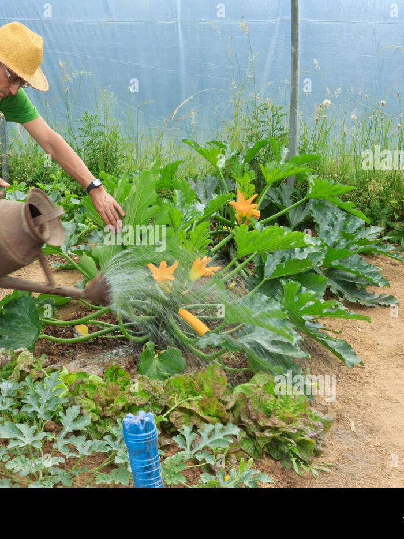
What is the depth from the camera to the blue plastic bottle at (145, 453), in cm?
157.3
